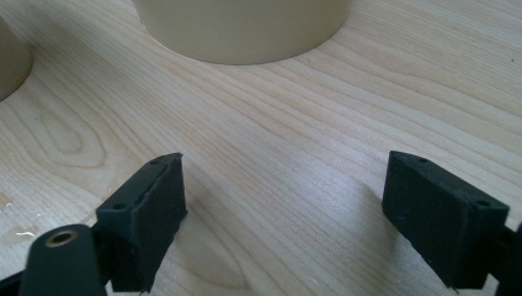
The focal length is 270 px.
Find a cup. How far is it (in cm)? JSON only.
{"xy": [236, 32], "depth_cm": 12.2}
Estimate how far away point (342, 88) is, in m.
0.13
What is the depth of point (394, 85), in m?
0.13
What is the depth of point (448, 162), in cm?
11.2
